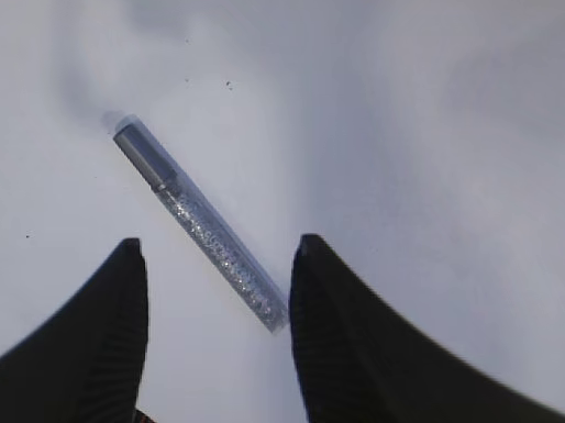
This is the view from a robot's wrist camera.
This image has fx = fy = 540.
**Question:** How far away is the silver glitter glue stick at (172,187) from the hand's fingertips? Give it in mm. A rough figure will do. Answer in a sentence.
**Answer:** The Euclidean distance from the gripper fingertips to the silver glitter glue stick at (172,187) is 129 mm.

